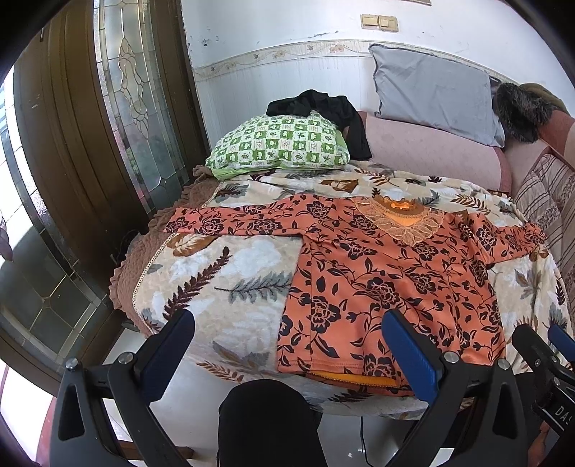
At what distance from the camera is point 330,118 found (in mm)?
768

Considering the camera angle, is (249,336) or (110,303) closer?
(249,336)

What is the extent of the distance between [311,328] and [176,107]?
1255 mm

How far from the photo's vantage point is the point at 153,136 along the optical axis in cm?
86.5

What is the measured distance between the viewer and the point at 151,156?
2.928 ft

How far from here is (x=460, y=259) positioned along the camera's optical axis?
0.411 m

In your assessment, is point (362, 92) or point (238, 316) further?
point (362, 92)

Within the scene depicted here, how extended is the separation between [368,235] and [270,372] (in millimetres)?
376

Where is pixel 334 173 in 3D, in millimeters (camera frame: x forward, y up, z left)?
(783, 274, -179)

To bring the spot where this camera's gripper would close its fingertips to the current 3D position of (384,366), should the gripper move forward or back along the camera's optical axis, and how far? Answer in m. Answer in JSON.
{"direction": "forward", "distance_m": 0.120}

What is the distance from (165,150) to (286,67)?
77.1 cm

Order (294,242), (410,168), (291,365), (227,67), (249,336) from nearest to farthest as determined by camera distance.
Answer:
(291,365) → (249,336) → (294,242) → (410,168) → (227,67)

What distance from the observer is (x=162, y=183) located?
1.010 m

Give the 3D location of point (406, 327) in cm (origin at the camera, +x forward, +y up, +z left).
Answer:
(8.6, -3.7, -5.5)

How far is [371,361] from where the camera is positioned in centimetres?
26.8

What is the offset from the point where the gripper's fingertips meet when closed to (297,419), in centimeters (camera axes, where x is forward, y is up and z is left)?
(9.8, -19.7, -1.5)

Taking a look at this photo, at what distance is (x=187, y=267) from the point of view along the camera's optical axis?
48.0cm

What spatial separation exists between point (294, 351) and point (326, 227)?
300 mm

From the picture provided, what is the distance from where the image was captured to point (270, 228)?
54.2cm

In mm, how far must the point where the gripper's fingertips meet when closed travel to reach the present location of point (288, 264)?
329

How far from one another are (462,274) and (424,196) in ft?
1.169

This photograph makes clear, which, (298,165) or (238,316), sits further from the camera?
(298,165)

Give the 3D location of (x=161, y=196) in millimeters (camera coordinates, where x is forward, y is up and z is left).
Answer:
(1024, 267, 667)

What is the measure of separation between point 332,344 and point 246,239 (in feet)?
1.045

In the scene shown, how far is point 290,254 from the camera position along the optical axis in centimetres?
48.0

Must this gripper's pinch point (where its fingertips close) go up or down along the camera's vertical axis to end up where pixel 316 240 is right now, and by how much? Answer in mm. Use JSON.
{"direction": "up", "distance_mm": 47}

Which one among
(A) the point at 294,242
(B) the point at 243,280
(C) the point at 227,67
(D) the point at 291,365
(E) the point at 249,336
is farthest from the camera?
(C) the point at 227,67
